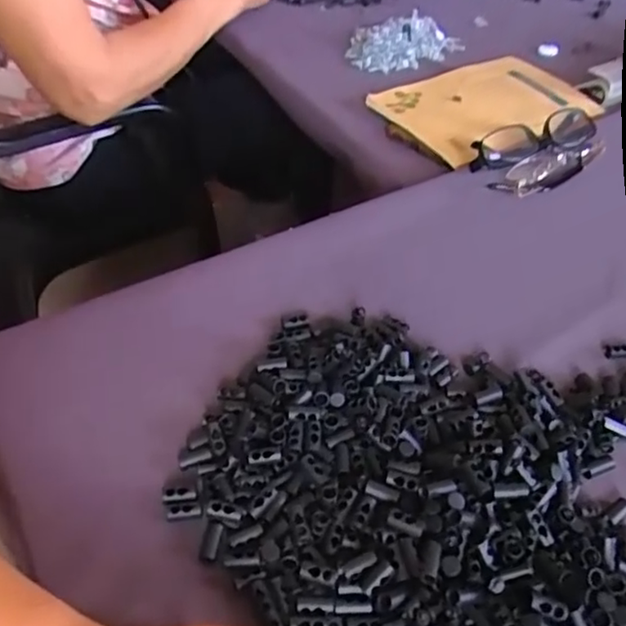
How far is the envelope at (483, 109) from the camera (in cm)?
64.9
